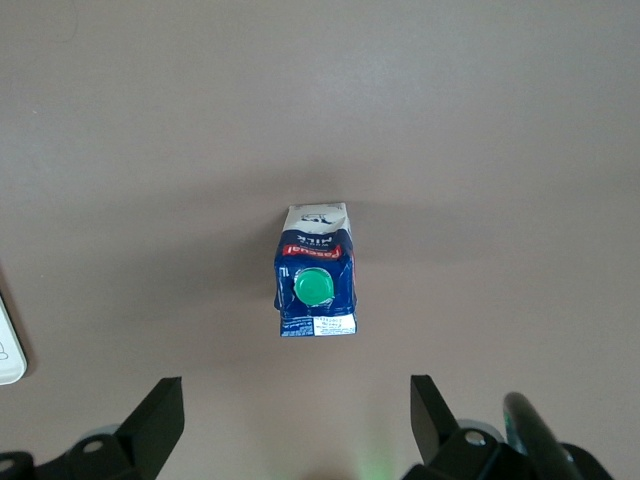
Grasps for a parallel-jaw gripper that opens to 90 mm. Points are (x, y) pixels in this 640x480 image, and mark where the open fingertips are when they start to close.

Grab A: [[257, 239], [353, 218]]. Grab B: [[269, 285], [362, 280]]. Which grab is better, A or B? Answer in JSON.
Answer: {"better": "B", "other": "misses"}

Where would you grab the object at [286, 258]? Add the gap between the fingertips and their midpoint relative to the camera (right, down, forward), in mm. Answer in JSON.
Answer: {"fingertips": [[266, 285], [364, 281]], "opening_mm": 90, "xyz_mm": [-6, 38, 358]}

